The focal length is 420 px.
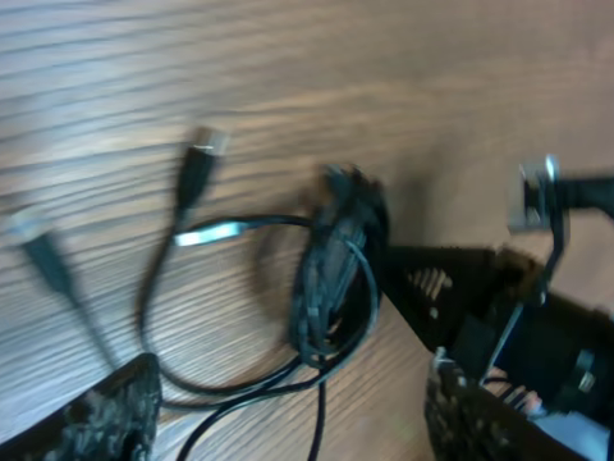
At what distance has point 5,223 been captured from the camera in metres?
0.169

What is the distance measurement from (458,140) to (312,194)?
152 mm

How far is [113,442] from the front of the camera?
7.3 cm

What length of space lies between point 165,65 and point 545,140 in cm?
39.1

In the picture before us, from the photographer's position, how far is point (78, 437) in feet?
0.198

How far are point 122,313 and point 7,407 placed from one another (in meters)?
0.062

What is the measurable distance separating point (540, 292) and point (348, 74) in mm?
168

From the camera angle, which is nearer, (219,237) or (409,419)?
(219,237)

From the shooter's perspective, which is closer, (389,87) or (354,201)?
(354,201)

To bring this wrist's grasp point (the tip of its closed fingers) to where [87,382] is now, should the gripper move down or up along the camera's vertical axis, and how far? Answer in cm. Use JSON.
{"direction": "down", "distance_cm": 4.1}

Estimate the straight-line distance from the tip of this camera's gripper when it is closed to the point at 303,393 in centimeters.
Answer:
21.5

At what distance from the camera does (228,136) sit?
22.0 cm

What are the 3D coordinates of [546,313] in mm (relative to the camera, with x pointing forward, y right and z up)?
(225, 129, -45)

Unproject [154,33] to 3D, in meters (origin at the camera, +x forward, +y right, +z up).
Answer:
(0.189, -0.070, 0.090)

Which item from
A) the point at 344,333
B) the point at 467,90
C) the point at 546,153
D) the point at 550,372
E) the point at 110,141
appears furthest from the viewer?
the point at 546,153

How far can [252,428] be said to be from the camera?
0.891 feet

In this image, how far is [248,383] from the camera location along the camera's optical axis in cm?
26.1

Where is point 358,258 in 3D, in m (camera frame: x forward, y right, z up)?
(0.264, 0.033, -0.017)

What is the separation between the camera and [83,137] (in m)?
0.180

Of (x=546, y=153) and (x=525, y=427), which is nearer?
(x=525, y=427)

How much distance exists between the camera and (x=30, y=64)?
16.3cm

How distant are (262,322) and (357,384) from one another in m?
0.115

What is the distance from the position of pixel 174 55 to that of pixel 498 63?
0.281 meters

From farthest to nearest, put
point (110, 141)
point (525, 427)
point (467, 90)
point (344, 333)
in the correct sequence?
1. point (467, 90)
2. point (344, 333)
3. point (110, 141)
4. point (525, 427)

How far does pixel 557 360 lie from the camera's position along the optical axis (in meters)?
0.219

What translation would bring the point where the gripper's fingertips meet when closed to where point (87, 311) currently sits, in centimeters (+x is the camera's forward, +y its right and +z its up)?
(10.0, -10.2, -0.5)

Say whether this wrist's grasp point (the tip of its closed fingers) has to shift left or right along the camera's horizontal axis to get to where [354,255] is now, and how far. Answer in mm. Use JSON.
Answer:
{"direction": "right", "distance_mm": 33}
